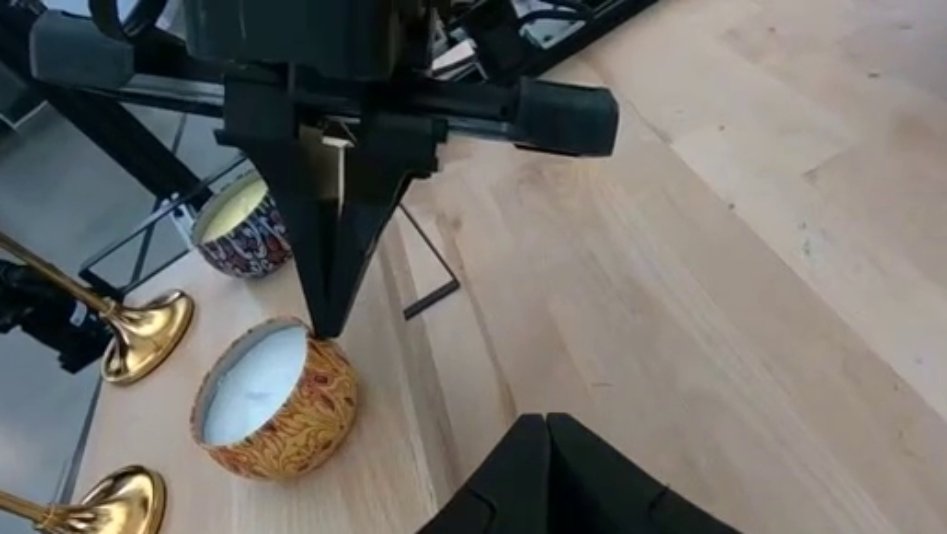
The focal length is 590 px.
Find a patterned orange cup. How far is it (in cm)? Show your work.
Pixel: (274, 398)
Opposite edges: (219, 462), (335, 346)
Size in the image = √((335 - 219)² + (462 - 346)²) = 164 px
Physical size ≈ 5.8 cm
Depth = focal length · physical size / size in the image = 590 · 5.8 / 164 = 20.9 cm
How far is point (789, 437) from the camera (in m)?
0.30
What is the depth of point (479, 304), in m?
0.47
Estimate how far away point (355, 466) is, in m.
0.22
